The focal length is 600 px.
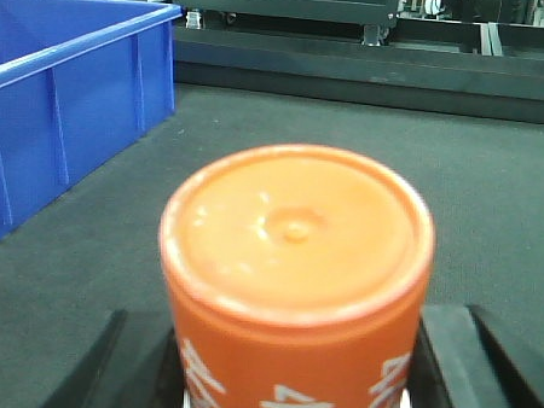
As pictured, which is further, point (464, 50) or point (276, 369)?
point (464, 50)

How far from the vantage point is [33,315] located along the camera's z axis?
0.52m

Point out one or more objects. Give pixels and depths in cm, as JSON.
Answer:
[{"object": "orange capacitor", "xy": [296, 314], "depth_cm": 8.1}]

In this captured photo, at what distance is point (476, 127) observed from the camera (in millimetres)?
938

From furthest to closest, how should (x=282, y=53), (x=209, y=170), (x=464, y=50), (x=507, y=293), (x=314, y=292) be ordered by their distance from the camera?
(x=464, y=50), (x=282, y=53), (x=507, y=293), (x=209, y=170), (x=314, y=292)

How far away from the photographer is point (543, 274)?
1.921 feet

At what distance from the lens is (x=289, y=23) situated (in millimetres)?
1851

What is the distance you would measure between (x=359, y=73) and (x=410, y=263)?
3.136ft

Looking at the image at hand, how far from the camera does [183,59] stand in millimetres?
1095

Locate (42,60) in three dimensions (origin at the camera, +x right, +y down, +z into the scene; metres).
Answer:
(-0.233, -0.146, 0.616)

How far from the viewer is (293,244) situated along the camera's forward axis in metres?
0.09

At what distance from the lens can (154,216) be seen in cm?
67.1

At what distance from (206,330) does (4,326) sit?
47.8 centimetres

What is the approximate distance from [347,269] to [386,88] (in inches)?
37.70

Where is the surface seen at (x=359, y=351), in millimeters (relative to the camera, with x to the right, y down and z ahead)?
(12, 21, 85)

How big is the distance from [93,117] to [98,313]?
0.31 meters

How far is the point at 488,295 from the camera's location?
55.6cm

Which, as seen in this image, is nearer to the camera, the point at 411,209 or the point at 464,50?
the point at 411,209
